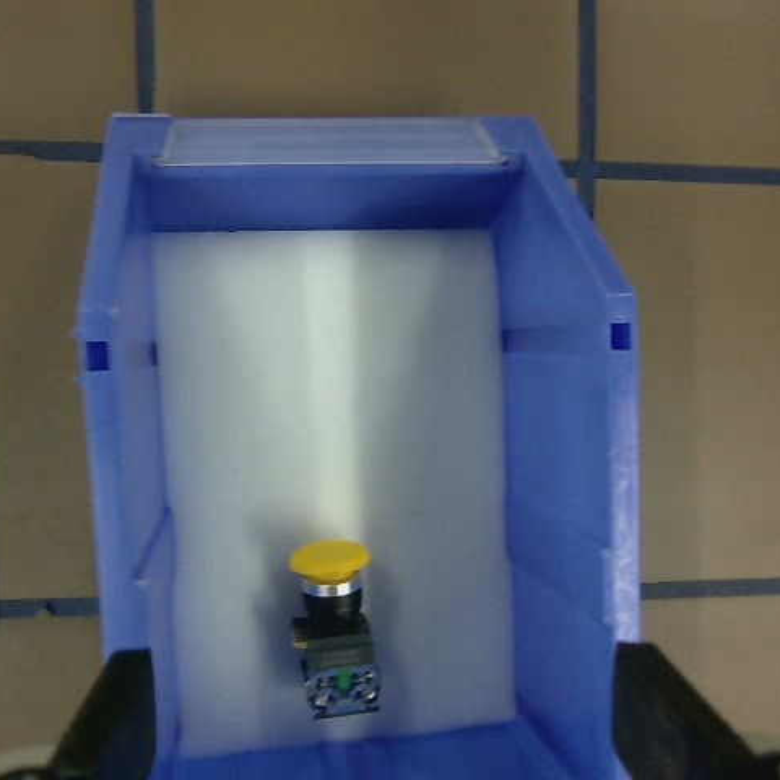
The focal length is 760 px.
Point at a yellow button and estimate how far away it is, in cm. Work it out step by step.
Pixel: (332, 561)
Edges: (290, 562), (368, 562)
Apparent size = 368 - 290 = 78 px
Physical size ≈ 3.7 cm
Distance = focal length · physical size / apparent size = 760 · 3.7 / 78 = 36.1 cm
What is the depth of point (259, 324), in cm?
37.8
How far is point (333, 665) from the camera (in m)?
0.35
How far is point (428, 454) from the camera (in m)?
0.39
